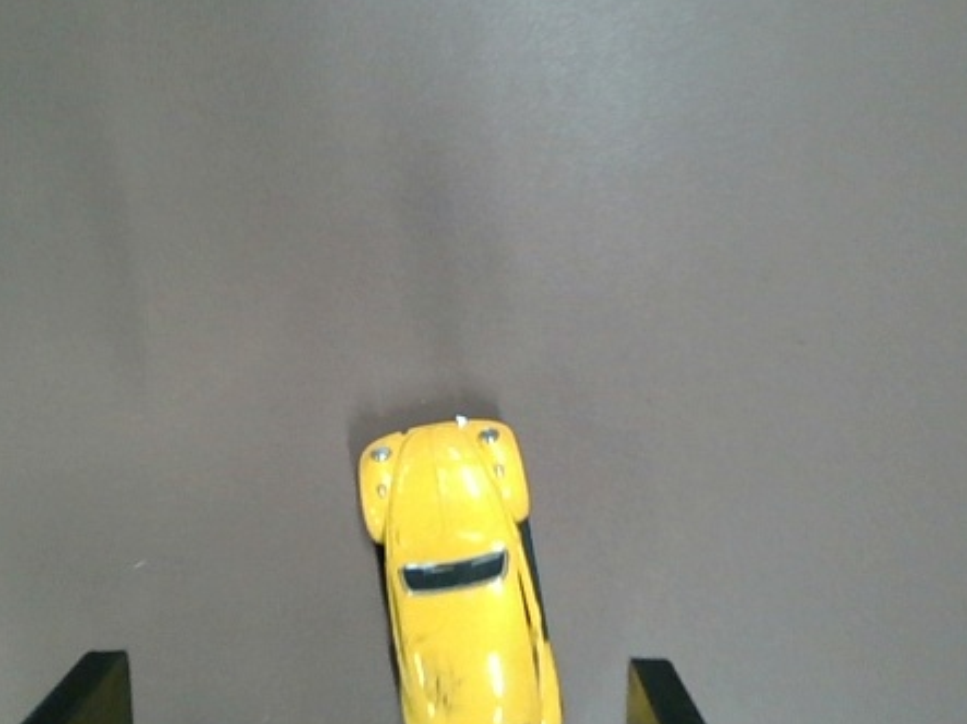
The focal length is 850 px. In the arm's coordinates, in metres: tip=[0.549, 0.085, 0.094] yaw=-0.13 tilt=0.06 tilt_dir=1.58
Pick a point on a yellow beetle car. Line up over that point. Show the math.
Yellow beetle car: pixel (444, 489)
Going straight down, the gripper lands at: (401, 578)
Error right in the picture: about 0.011 m
Error up in the picture: about 0.023 m
Picture right, in the arm's axes = (cos(yaw), sin(yaw)) = (cos(-0.13), sin(-0.13)) = (0.992, -0.130)
Picture up, in the arm's axes = (-sin(yaw), cos(yaw)) = (0.130, 0.992)
Move = error right * picture right + error up * picture up = 0.011 * (0.992, -0.130) + 0.023 * (0.130, 0.992) = (0.014, 0.021) m
New position = tip + move = (0.549, 0.085) + (0.014, 0.021) = (0.563, 0.106) m
Length of the move = sqrt(0.014^2 + 0.021^2) = 0.025 m
Lined up before the move (within 0.02 m)? 0.025 >= 0.02, so no
